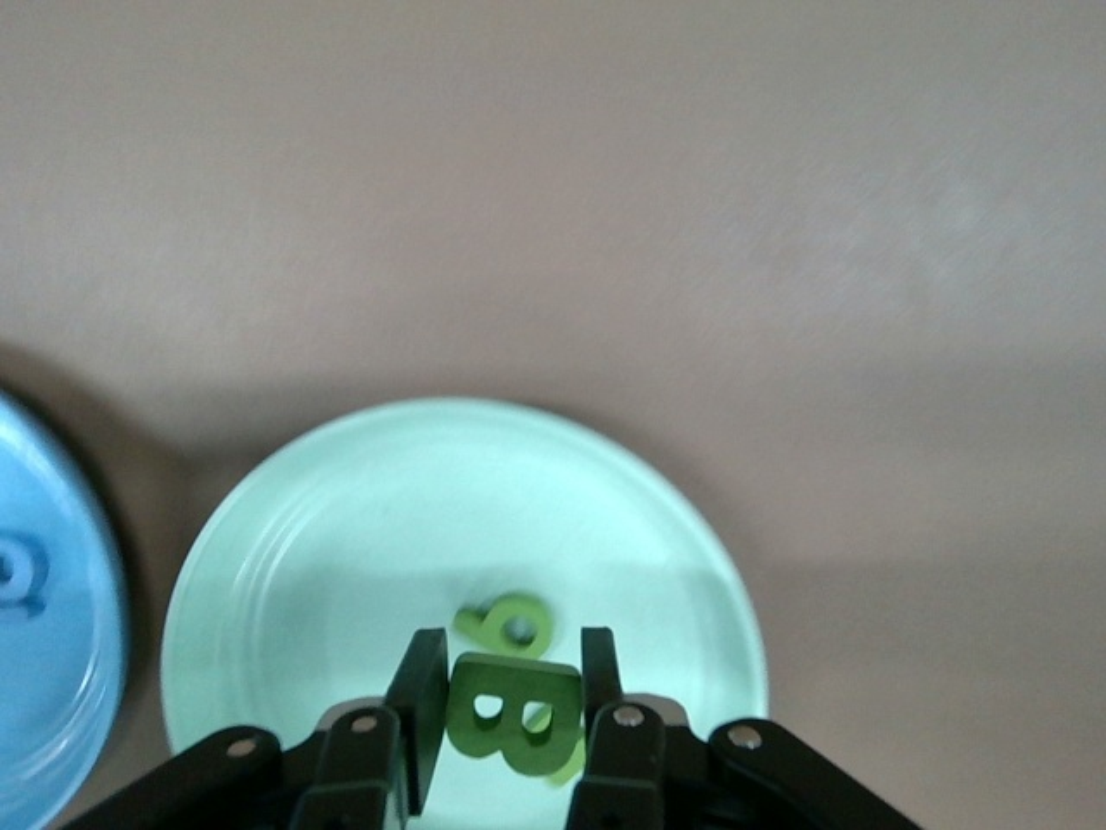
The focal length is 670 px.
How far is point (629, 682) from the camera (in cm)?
23.3
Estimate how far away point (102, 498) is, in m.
0.25
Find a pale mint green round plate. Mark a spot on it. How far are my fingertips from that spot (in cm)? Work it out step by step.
Where the fingertips would meet: at (512, 661), depth ~ 16.4 cm
Pale mint green round plate: at (412, 510), depth ~ 23.4 cm
Ahead = object depth - fingertip depth = 23.4 - 16.4 = 7.0 cm
Right of the fingertips ~ -4.0 cm
Down from the fingertips ~ -2.7 cm
Distance = sqrt(ahead**2 + right**2 + down**2) = sqrt(7.0**2 + (-4.0)**2 + (-2.7)**2) = 8.5 cm
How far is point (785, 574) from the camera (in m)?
0.24
